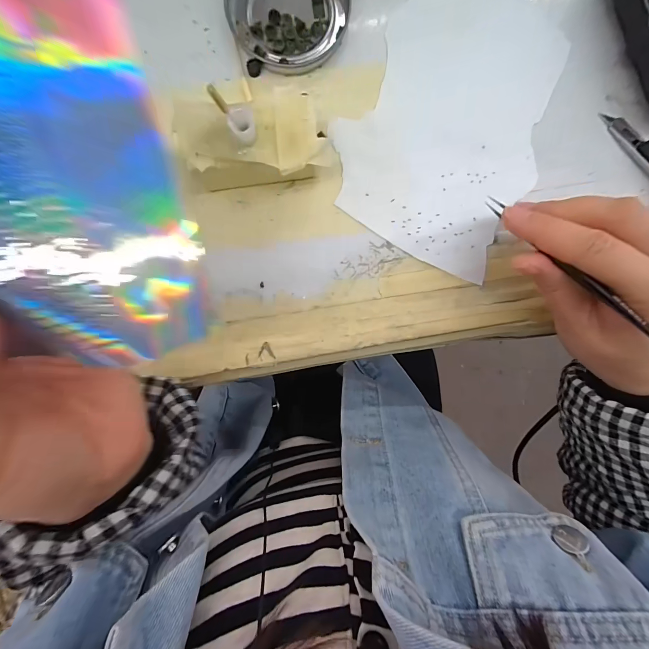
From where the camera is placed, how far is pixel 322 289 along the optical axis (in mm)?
217

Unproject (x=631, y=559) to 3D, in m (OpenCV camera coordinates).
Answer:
(0.200, 0.153, 0.202)

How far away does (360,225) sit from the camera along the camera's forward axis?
8.45 inches

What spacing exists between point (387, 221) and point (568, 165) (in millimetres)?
131

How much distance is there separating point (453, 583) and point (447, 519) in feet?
0.10

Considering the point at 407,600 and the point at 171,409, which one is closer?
the point at 407,600

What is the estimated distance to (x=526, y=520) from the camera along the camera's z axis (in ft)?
0.61

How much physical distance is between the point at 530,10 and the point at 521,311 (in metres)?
0.20

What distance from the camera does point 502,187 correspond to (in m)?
0.21

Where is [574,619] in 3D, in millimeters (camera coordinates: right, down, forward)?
(115, 136, 143)

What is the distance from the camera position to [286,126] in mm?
178

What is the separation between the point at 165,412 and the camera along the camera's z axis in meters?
0.19

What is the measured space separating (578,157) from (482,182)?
70 millimetres

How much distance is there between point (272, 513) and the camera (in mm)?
195

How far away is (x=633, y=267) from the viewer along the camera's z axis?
0.14 metres

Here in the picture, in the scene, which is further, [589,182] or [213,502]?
[213,502]

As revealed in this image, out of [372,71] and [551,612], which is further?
[372,71]

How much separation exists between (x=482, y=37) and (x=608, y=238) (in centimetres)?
16.7

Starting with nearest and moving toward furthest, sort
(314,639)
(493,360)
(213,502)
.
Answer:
(314,639) < (213,502) < (493,360)

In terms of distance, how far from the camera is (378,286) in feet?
0.71

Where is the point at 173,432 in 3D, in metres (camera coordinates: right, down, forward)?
(-0.091, 0.065, 0.186)

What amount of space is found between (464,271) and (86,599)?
10.84 inches

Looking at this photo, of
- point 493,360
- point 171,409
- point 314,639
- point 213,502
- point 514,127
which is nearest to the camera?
point 314,639
